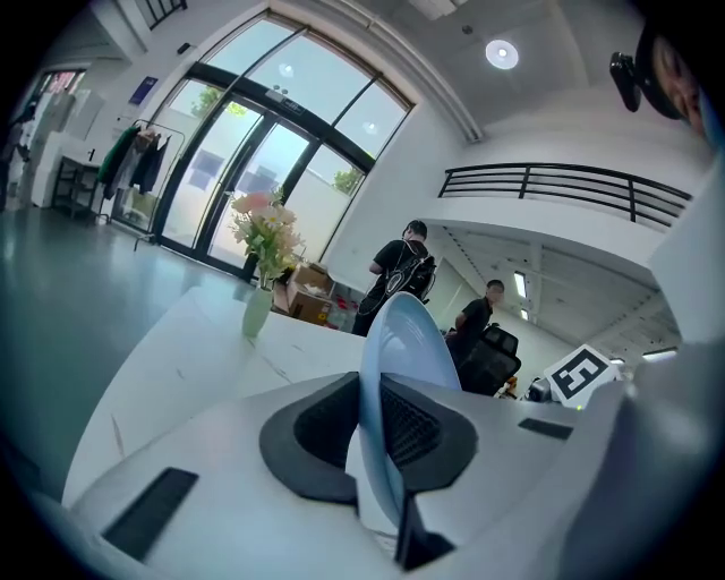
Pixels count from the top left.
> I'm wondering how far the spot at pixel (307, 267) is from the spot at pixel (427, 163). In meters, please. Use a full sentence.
Between the spot at pixel (427, 163) and the spot at pixel (307, 267), the distance is 2.91 m.
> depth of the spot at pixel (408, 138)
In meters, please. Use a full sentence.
The spot at pixel (408, 138) lies at roughly 2.40 m from the camera.
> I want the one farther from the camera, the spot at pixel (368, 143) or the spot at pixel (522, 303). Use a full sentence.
Of the spot at pixel (368, 143) and the spot at pixel (522, 303), the one sitting further away is the spot at pixel (522, 303).
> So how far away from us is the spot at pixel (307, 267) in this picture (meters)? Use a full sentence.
In this image, the depth of the spot at pixel (307, 267) is roughly 2.15 m.
